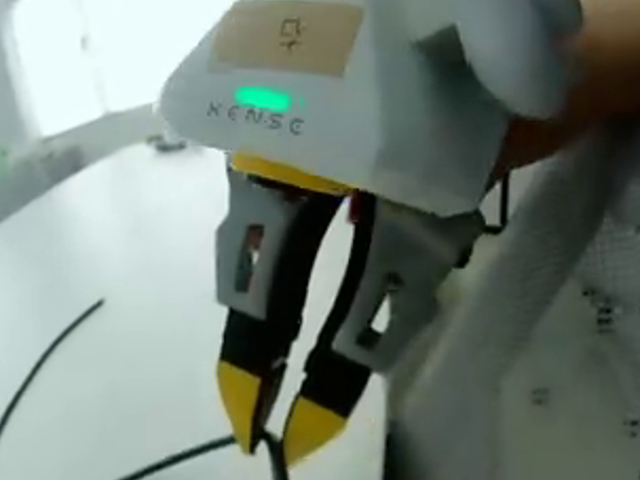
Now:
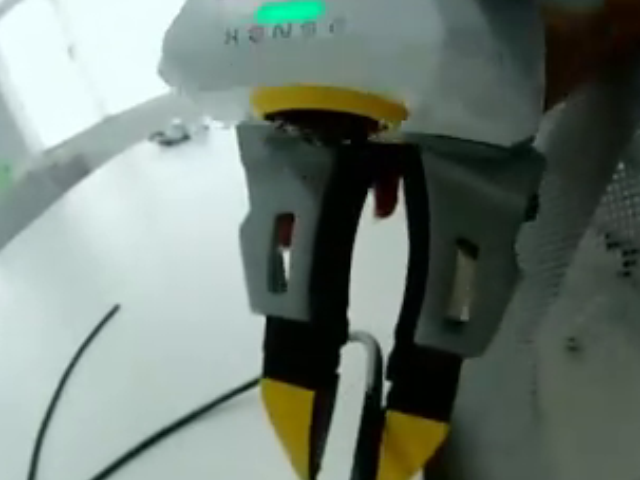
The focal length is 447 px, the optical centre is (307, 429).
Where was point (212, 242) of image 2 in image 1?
[190, 249]
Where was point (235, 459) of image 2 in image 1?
[191, 474]
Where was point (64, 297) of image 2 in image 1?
[40, 290]
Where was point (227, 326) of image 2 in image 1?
[197, 339]
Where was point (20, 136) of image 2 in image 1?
[20, 120]
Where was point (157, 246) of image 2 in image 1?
[138, 250]
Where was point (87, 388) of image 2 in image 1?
[52, 385]
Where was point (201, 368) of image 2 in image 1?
[167, 379]
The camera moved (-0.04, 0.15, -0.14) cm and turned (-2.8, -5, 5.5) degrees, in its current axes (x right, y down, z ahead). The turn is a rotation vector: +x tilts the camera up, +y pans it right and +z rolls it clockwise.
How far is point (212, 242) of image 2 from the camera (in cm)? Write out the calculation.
Match in image 1: (190, 249)
Lens distortion: too large to triangulate
Depth ≈ 53.9 cm
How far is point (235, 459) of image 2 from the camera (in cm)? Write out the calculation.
Match in image 1: (191, 474)
Lens distortion: small
With the camera's turn undone = (191, 474) rotated by (2.8, 5, -5.5) degrees = (236, 460)
Shift in x = 236 − 235 = 1 px, too small to triangulate
Depth ≈ 29.1 cm
